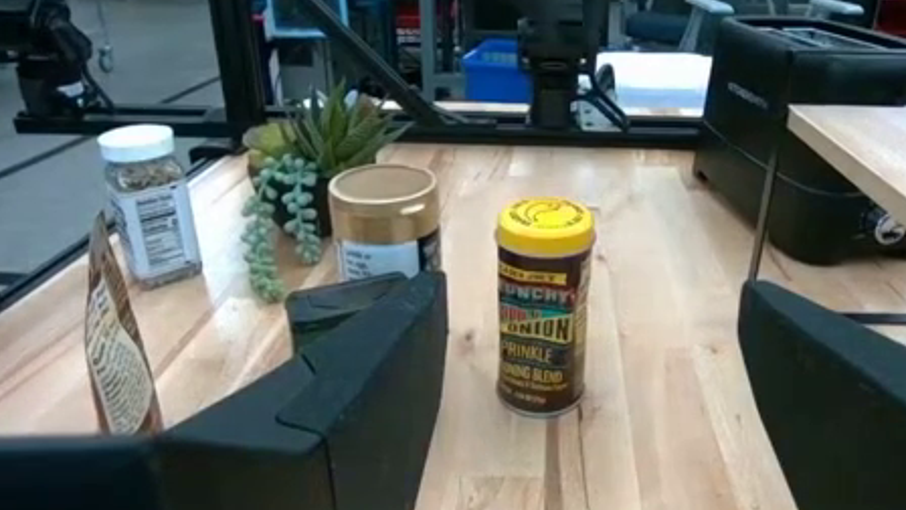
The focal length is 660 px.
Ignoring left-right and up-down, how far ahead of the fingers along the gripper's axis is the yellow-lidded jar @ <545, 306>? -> 189 mm
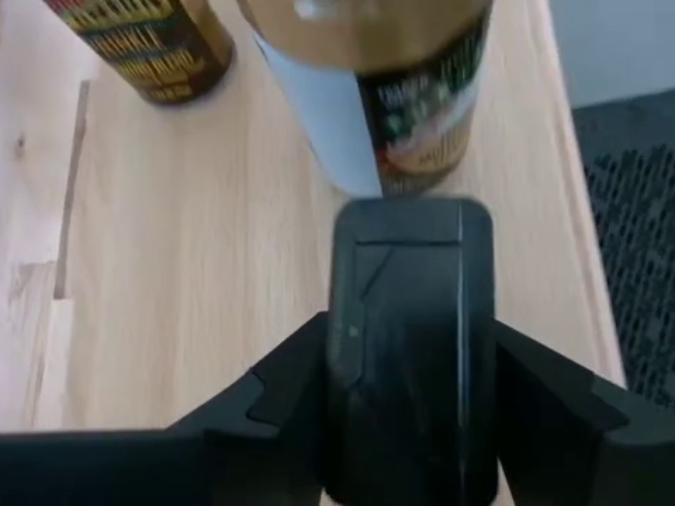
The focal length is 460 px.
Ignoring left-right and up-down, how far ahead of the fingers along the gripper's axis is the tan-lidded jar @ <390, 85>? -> 9 mm
